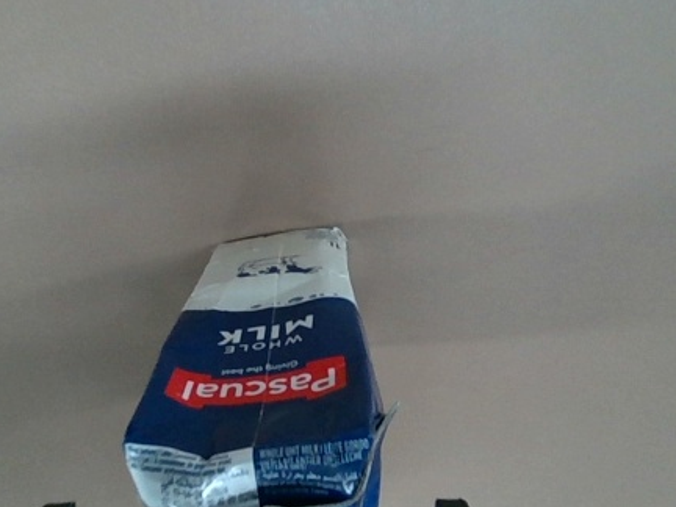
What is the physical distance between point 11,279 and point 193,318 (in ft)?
0.585

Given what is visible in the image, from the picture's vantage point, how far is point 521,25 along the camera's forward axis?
11.98 inches

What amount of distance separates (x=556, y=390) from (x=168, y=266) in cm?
24.8

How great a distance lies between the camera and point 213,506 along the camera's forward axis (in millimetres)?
151

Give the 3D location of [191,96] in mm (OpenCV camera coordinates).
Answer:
(-75, -81, 312)

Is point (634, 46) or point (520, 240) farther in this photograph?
point (520, 240)

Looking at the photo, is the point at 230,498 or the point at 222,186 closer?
the point at 230,498

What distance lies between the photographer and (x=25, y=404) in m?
0.377

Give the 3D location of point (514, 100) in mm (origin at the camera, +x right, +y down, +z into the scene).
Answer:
(88, -77, 317)

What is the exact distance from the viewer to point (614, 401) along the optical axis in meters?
0.383

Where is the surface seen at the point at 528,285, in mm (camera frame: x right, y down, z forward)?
(108, 19, 353)

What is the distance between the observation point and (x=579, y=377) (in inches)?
14.80

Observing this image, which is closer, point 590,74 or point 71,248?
point 590,74

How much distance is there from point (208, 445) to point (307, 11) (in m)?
0.222

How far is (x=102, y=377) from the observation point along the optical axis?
37.1 centimetres

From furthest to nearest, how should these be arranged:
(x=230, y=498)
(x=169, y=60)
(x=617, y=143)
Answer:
(x=617, y=143)
(x=169, y=60)
(x=230, y=498)

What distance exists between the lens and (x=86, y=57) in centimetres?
30.3

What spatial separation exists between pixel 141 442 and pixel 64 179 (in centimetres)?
21.5

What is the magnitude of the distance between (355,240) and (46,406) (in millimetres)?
230

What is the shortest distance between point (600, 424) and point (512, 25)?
9.78 inches

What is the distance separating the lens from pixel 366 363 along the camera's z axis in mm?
189

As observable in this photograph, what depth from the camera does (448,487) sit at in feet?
1.330

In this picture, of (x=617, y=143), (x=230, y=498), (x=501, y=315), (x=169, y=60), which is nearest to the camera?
(x=230, y=498)
